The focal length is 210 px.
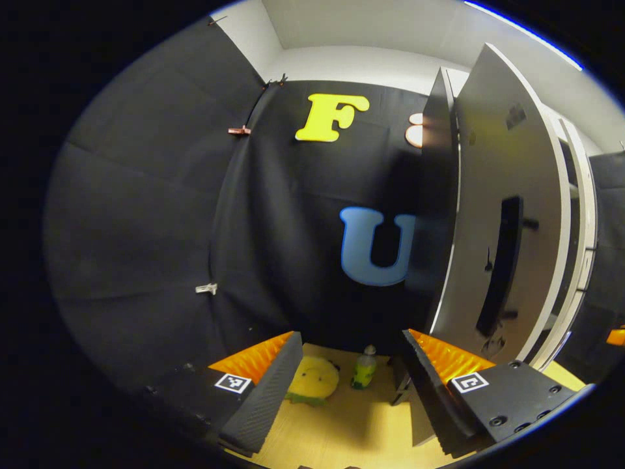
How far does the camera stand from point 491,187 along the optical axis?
221 mm

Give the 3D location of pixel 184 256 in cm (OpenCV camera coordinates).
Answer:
(-44.2, 8.2, 61.1)

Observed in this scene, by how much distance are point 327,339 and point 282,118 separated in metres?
1.078

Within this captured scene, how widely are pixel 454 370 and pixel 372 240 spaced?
0.653 metres

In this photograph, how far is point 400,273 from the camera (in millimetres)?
669

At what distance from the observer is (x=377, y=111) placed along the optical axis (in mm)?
702

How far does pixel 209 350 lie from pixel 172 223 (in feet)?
1.938

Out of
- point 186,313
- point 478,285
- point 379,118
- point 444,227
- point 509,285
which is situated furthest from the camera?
point 379,118

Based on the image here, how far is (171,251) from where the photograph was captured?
0.555 metres

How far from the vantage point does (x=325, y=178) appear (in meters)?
0.744

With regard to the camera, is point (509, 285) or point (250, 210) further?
point (250, 210)

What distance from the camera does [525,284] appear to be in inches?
4.67

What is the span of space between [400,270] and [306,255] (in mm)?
342

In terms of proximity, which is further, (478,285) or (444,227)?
(444,227)

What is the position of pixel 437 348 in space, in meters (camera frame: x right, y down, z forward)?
(0.073, 0.082, 0.093)

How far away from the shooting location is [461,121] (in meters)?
0.314

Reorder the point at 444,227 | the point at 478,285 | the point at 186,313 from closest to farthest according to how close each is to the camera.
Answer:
1. the point at 478,285
2. the point at 444,227
3. the point at 186,313

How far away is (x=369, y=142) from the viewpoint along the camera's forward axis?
2.328ft

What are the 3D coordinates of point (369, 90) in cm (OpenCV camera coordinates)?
(21.9, -75.8, 71.2)

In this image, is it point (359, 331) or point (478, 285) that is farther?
point (359, 331)

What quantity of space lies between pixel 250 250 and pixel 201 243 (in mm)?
196

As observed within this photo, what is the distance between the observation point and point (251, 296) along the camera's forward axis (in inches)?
30.54

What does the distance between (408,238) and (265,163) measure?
2.077ft
